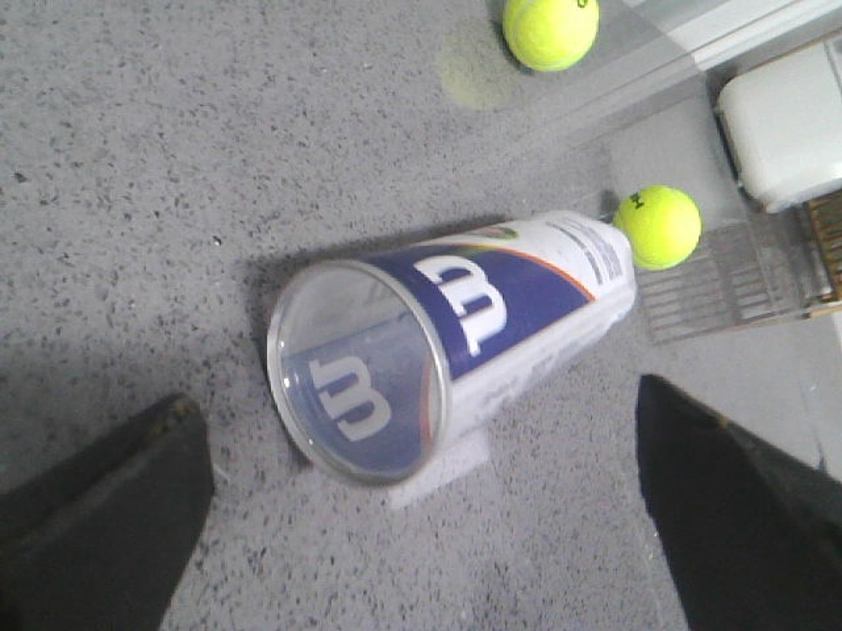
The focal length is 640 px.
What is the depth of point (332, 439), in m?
0.222
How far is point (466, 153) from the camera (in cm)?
38.0
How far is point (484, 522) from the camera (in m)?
0.300
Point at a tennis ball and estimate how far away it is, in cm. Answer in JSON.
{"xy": [550, 33], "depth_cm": 43.6}
